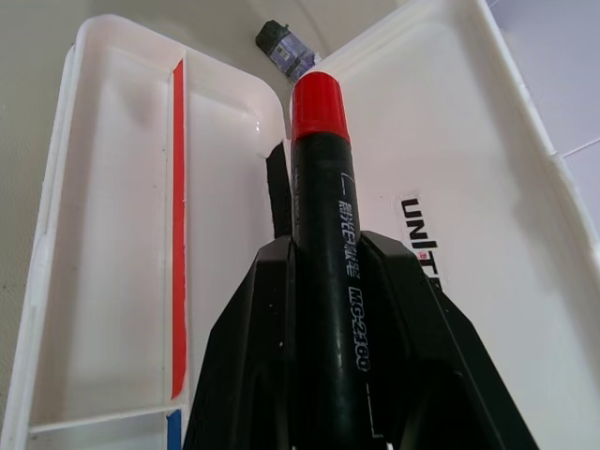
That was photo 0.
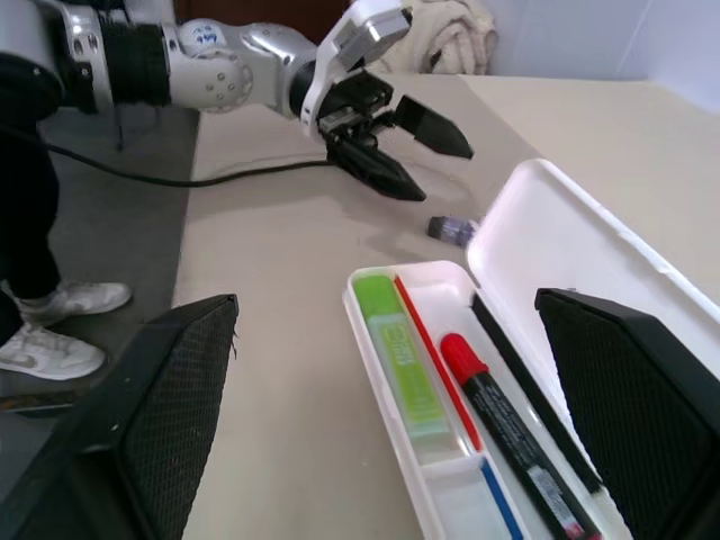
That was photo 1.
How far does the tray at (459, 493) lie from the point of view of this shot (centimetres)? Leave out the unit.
21.3
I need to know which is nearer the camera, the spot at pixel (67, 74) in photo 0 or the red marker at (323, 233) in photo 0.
red marker at (323, 233) in photo 0
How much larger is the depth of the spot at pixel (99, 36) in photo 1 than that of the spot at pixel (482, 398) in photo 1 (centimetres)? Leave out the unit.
4.1
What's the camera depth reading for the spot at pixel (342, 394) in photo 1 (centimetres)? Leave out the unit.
25.6
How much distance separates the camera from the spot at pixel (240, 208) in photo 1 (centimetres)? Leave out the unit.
38.2
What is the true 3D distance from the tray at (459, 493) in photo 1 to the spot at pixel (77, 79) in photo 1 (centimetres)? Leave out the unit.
33.7
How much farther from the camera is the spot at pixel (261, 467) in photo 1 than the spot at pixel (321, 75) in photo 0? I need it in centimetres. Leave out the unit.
9.4
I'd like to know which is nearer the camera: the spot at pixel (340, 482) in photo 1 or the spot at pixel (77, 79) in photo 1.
spot at pixel (340, 482) in photo 1
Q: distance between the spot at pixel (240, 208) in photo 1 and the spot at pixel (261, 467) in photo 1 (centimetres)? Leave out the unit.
22.8
